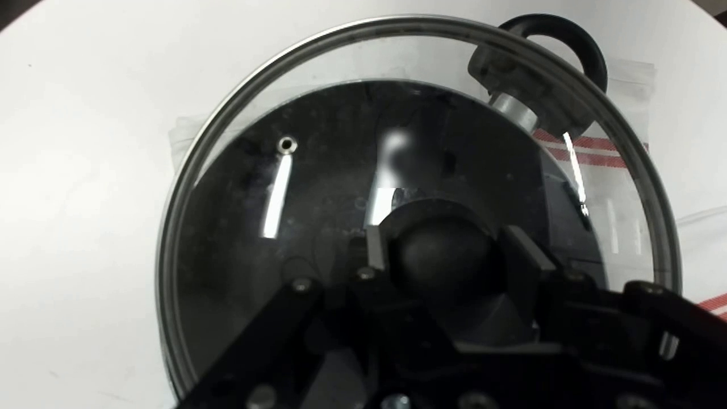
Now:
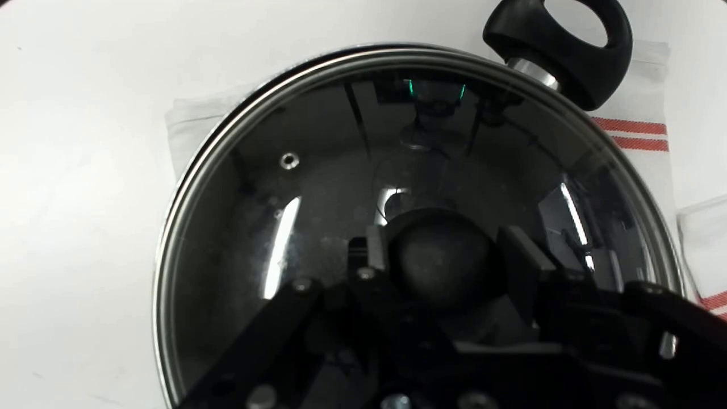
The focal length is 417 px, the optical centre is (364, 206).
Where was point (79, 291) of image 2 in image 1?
[90, 296]
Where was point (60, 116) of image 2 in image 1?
[70, 131]
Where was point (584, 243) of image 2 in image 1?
hidden
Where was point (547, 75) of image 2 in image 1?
[527, 110]
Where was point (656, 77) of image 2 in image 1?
[641, 96]
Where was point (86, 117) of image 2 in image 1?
[94, 133]
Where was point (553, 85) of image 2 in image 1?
[532, 120]
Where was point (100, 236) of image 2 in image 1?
[109, 245]
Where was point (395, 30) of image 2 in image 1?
[390, 49]
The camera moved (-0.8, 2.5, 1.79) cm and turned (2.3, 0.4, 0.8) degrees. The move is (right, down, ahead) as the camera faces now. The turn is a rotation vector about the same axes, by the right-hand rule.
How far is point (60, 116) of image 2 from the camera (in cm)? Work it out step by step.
Match in image 1: (70, 131)
Lens distortion: small
Corrected for the turn = (70, 131) rotated by (-2.3, -0.4, -0.8) degrees = (67, 152)
Disparity in y = 152 - 116 = 36 px
Pixels from centre = 152 - 206 = -54 px
Depth = (focal length * move down - pixels from centre * move ahead) / disparity = (417 * 2.5 - (-54) * 1.79) / 36 = (1042.5 - (-96.66)) / 36 = 1139.16 / 36 = 31.6 cm
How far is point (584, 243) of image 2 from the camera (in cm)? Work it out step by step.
Match in image 1: hidden, so can't triangulate
Depth ≈ 22.4 cm
